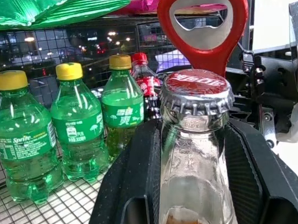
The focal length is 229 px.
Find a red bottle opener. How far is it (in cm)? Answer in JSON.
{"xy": [209, 61], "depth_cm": 12.1}
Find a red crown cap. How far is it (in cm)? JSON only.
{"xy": [197, 87], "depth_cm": 9.4}
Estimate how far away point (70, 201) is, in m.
0.288
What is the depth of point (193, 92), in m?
0.089
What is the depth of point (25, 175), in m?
0.263
